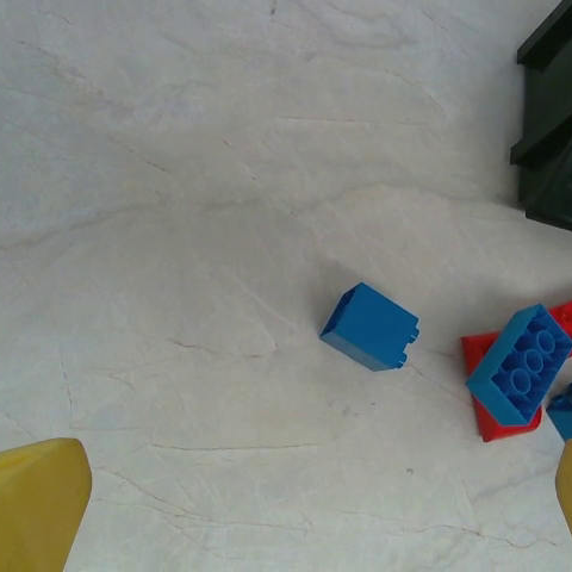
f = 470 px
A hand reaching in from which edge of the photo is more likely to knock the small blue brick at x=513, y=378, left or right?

right

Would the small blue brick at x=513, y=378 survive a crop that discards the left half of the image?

yes

